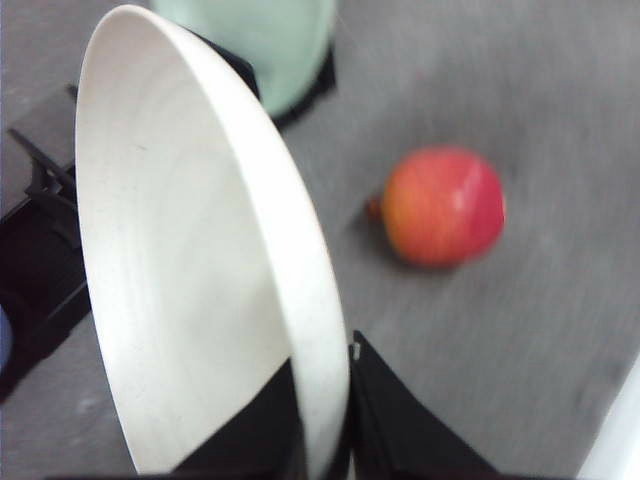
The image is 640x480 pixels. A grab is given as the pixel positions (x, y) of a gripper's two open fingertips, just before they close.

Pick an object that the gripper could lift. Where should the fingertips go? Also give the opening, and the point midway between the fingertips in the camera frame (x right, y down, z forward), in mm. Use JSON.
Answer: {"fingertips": [[373, 202], [510, 224]], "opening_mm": 90, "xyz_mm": [71, -18, 304]}

